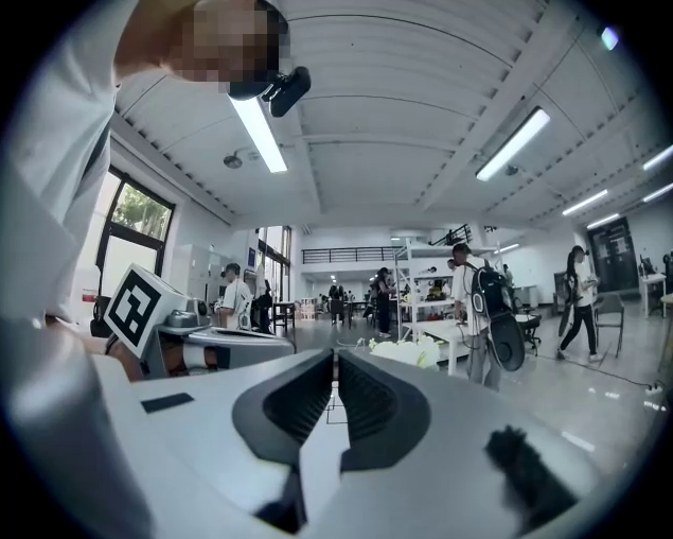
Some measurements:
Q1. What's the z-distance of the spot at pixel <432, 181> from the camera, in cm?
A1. 219.2 cm from the camera.

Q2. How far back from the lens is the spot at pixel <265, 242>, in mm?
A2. Depth: 4187 mm.

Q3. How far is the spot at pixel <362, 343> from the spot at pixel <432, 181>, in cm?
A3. Looks like 306.8 cm.

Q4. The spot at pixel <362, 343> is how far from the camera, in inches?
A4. Close to 110.4 in.

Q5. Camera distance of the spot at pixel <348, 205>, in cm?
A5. Somewhere near 296.9 cm.

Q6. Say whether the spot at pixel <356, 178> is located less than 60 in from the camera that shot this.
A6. No.

